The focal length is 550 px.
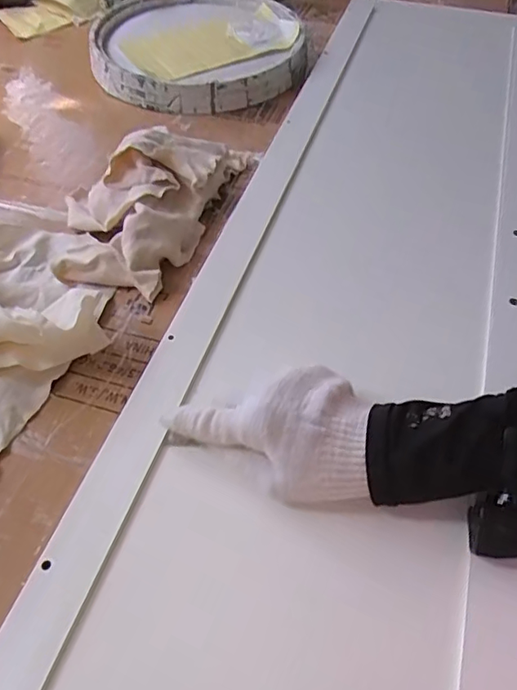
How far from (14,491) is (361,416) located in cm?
24.4

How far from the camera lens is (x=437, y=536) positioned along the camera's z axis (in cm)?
35.2

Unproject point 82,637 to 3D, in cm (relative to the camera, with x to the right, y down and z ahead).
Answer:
(-10.7, 17.7, 33.4)

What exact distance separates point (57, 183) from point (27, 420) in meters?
0.298

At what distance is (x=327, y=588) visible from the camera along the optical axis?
0.349 m

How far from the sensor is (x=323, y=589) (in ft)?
1.144

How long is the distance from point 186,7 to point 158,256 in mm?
513

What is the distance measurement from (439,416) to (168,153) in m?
0.365

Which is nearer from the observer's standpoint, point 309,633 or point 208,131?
point 309,633

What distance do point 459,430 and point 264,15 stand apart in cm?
69.2

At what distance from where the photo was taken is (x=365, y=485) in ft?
1.112

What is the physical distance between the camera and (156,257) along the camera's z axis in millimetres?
501

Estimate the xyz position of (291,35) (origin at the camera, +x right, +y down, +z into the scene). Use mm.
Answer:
(44, -419, 736)

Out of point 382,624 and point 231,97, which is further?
point 231,97

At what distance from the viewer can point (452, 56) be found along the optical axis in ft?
2.449

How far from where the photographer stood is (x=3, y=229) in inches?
20.60

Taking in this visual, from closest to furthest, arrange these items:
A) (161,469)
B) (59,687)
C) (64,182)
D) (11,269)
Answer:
(59,687) → (161,469) → (11,269) → (64,182)

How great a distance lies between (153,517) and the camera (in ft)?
1.223

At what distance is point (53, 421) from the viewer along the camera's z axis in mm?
417

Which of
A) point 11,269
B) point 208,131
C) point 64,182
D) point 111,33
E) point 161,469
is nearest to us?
point 161,469

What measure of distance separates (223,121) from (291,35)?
18.4 cm

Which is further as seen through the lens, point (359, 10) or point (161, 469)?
point (359, 10)

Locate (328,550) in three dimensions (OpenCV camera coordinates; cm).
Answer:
(4.6, 13.5, 35.7)
